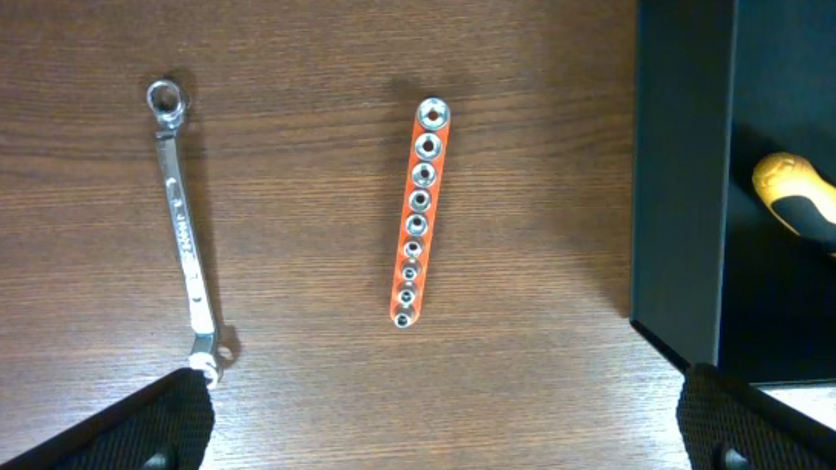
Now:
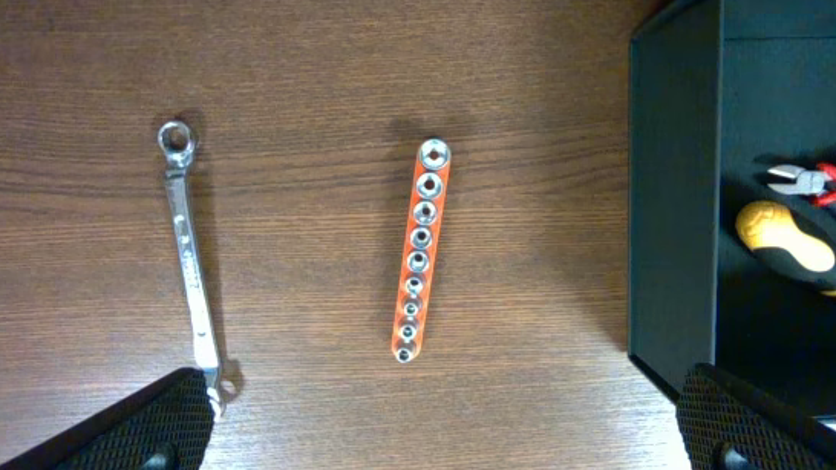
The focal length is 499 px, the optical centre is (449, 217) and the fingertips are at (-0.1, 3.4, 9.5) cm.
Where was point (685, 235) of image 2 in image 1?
[694, 190]
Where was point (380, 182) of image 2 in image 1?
[378, 144]
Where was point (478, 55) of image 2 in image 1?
[479, 11]
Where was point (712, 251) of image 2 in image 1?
[724, 204]
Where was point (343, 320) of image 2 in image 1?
[341, 286]
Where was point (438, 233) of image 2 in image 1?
[437, 196]
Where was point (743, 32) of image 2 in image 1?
out of view
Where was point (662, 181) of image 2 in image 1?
[670, 138]
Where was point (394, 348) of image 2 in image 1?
[392, 313]
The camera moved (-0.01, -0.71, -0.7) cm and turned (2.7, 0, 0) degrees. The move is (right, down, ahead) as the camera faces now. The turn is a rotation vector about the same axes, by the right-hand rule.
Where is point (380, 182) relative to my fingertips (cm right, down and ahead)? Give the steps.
Same point in image 1: (378, 144)
Lens distortion: small
Corrected for the turn = (378, 144) rotated by (-2.7, 0, 0) degrees = (378, 168)
Parallax in y = 168 − 182 = -14 px
Pixels from centre = 168 − 217 = -49 px
Depth = (focal length × move down − pixels from centre × move ahead) ÷ parallax = (499 × (-0.71) − (-49) × (-0.7)) ÷ (-14) = (-354.29 − 34.3) ÷ (-14) = -388.59 ÷ (-14) = 27.8 cm
Right of the camera = (x − centre x) × depth ÷ focal length = (380 − 449) × 27.8 ÷ 499 = -3.8 cm
Down from the camera = (y − centre y) × depth ÷ focal length = (182 − 217) × 27.8 ÷ 499 = -1.9 cm
From the fingertips = (right, down, depth) − fingertips = (-3.8, -1.9, 27.8) − (-0.1, 3.4, 9.5) = (-3.7, -5.3, 18.3) cm
Between the fingers? no
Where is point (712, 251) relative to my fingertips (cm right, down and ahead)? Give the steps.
Same point in image 1: (724, 204)
Lens distortion: small, but the shift is too small to rely on once the turn is undone
Depth ≈ 19.6 cm
Right of the camera = (x − centre x) × depth ÷ focal length = (712 − 449) × 19.6 ÷ 499 = 10.3 cm
Down from the camera = (y − centre y) × depth ÷ focal length = (251 − 217) × 19.6 ÷ 499 = 1.3 cm
From the fingertips = (right, down, depth) − fingertips = (10.3, 1.3, 19.6) − (-0.1, 3.4, 9.5) = (10.4, -2.1, 10.1) cm
Between the fingers? no
